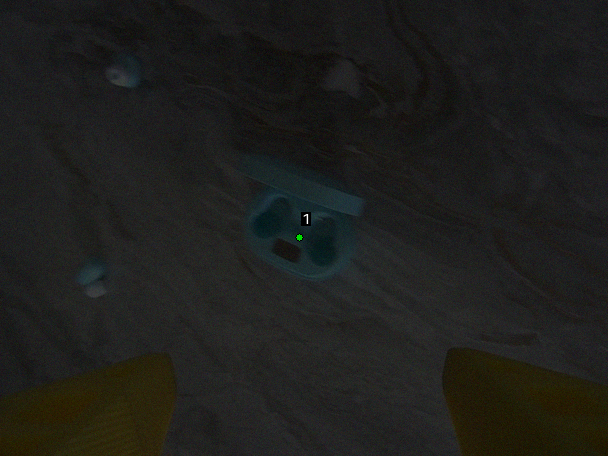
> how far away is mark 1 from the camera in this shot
Roughly 18.2 centimeters from the viewpoint.
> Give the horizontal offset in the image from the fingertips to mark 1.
Probably 0.3 centimeters to the left.
